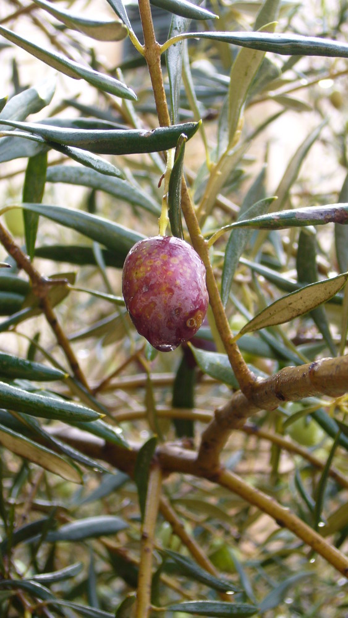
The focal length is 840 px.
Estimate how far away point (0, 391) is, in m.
0.172
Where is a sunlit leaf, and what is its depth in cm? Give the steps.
Position in the image: (88, 225)
Edges: (21, 204), (136, 241)
Span in pixels = √((136 − 21)² + (241 − 204)²) = 121 px
Actual span ≈ 3.2 cm
Distance from the camera = focal length × actual span ÷ span in pixels = 840 × 3.2 ÷ 121 = 22.2 cm
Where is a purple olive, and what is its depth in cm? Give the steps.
Position in the image: (164, 290)
Edges: (157, 236), (173, 348)
Span in pixels = √((173 − 157)² + (348 − 236)²) = 113 px
Actual span ≈ 2.3 cm
Distance from the camera = focal length × actual span ÷ span in pixels = 840 × 2.3 ÷ 113 = 17.1 cm
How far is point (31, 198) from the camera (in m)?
0.226
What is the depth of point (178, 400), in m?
0.306
